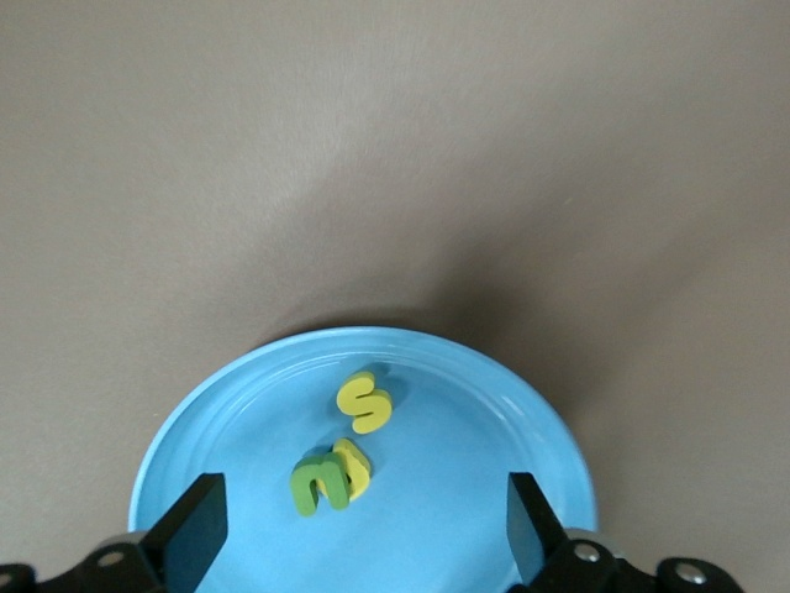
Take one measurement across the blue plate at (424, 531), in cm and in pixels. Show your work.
Physical span ≈ 17.7 cm
Edge pixels: (143, 460), (582, 460)
Span in pixels = 582 - 143 = 439 px
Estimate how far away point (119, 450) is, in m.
0.215
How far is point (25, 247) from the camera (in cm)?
19.5
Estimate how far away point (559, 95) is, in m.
0.189
